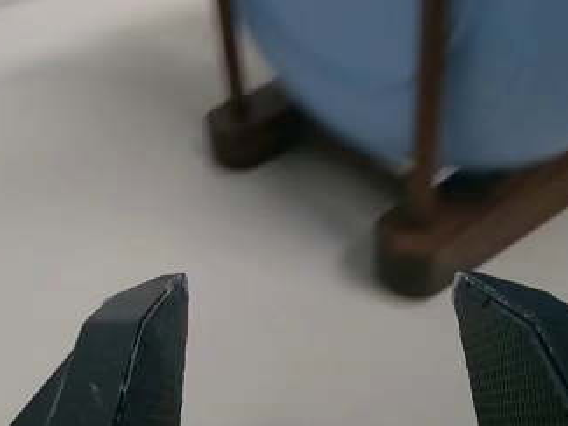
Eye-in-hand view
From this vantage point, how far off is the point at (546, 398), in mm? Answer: 73 mm
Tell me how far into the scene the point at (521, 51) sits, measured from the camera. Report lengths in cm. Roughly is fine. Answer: 17 cm
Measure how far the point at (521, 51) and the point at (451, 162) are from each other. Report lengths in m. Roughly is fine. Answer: 0.05 m
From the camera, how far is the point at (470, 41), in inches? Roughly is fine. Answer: 7 in
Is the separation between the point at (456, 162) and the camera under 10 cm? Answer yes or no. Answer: no
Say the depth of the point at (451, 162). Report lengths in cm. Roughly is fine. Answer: 21 cm
